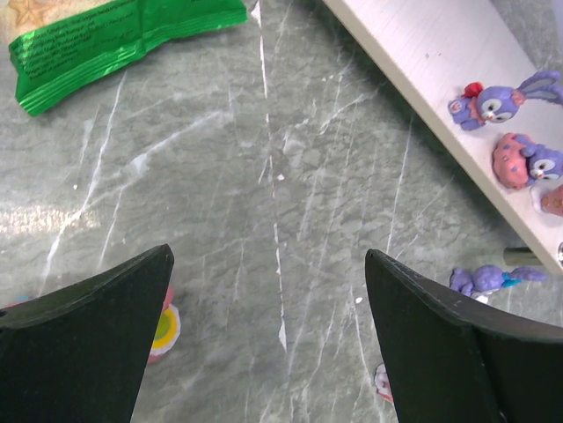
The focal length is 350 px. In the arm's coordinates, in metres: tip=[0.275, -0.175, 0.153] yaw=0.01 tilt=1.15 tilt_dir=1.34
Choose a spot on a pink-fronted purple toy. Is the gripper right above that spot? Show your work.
Pink-fronted purple toy: pixel (522, 162)
Where the gripper would land: (189, 266)
Gap right in the picture ~ 0.294 m
Gap up in the picture ~ 0.108 m
Picture right, in the arm's axes = (cos(yaw), sin(yaw)) = (cos(0.01), sin(0.01)) = (1.000, 0.010)
Picture up, in the arm's axes = (-sin(yaw), cos(yaw)) = (-0.010, 1.000)
Move = gap right * picture right + gap up * picture up = 0.294 * (1.000, 0.010) + 0.108 * (-0.010, 1.000) = (0.293, 0.111) m
Target = tip + move = (0.275, -0.175) + (0.293, 0.111) = (0.568, -0.064) m
Length of the move = sqrt(0.293**2 + 0.111**2) = 0.313 m
Lined up (within 0.02 m)? 0.313 >= 0.02, so no
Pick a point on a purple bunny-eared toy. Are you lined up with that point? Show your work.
Purple bunny-eared toy: pixel (487, 279)
Where the gripper would land: (189, 266)
Gap right in the picture ~ 0.302 m
Gap up in the picture ~ -0.004 m
Picture right, in the arm's axes = (cos(yaw), sin(yaw)) = (cos(0.01), sin(0.01)) = (1.000, 0.010)
Picture up, in the arm's axes = (-sin(yaw), cos(yaw)) = (-0.010, 1.000)
Move = gap right * picture right + gap up * picture up = 0.302 * (1.000, 0.010) + (-0.004) * (-0.010, 1.000) = (0.302, -0.001) m
Target = tip + move = (0.275, -0.175) + (0.302, -0.001) = (0.577, -0.176) m
Length of the move = sqrt(0.302**2 + (-0.001)**2) = 0.302 m
Lined up (within 0.02 m)? 0.302 >= 0.02, so no
